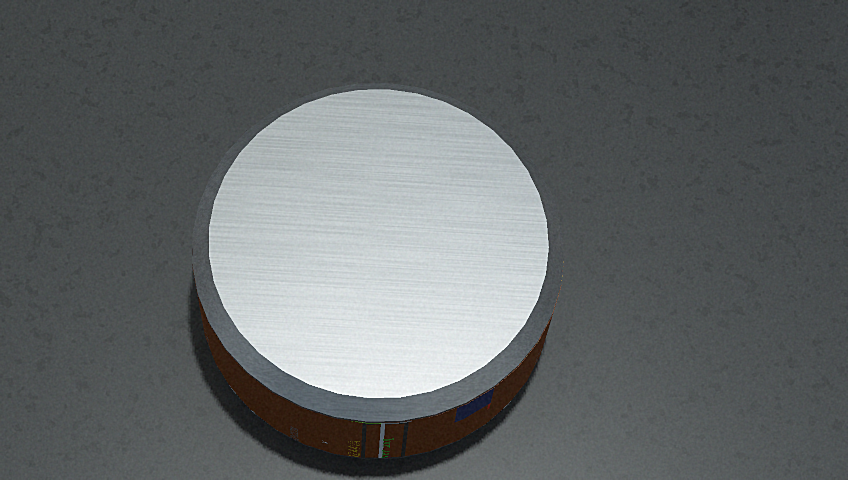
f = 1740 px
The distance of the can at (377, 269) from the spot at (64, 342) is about 8.2 cm.
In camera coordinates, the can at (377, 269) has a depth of 39.0 cm.
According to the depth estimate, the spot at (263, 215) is 39.4 cm from the camera.
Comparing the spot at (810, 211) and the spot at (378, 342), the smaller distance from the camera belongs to the spot at (378, 342).
